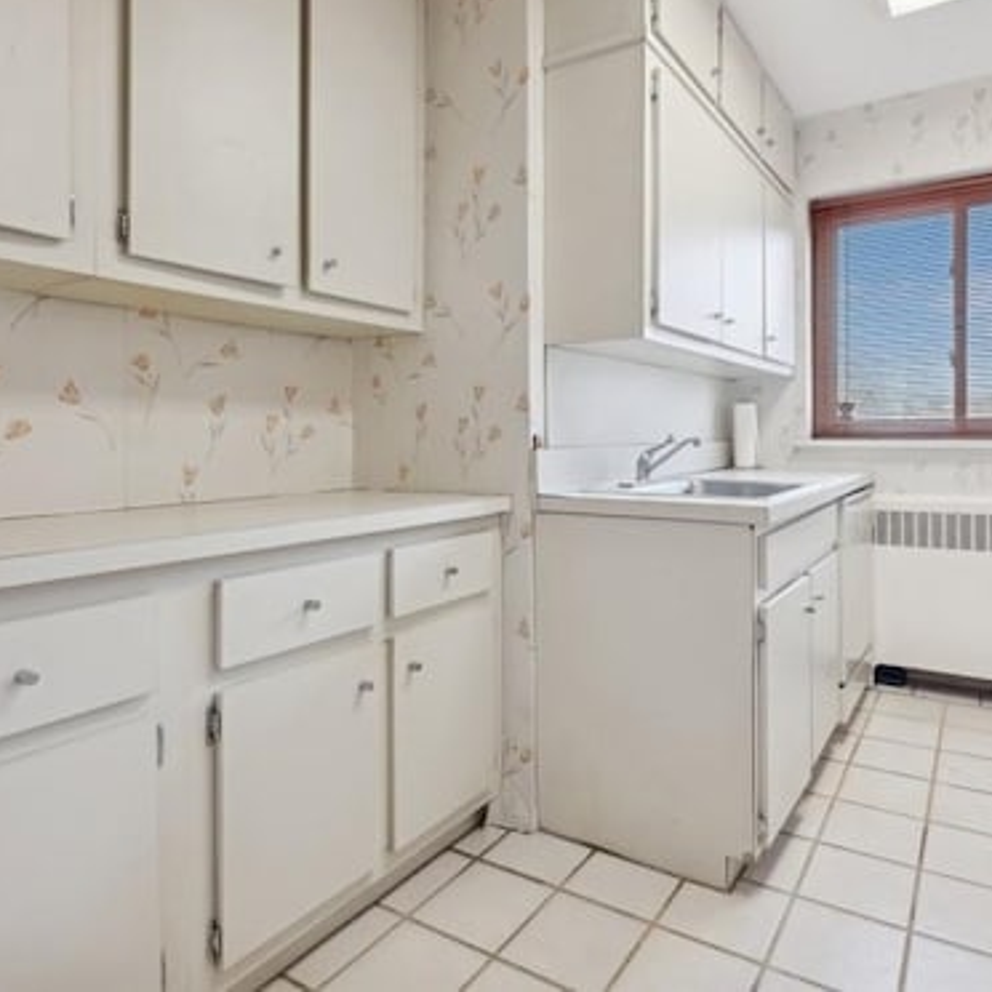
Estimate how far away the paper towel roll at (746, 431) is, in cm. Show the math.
Opposite edges: (744, 402), (745, 469)
Real span ≈ 29.6 cm
Span in pixels = √((745 − 744)² + (469 − 402)²) = 67 px
Focal length ≈ 700 px
Depth = focal length × real span ÷ span in pixels = 700 × 29.6 ÷ 67 = 309.3 cm
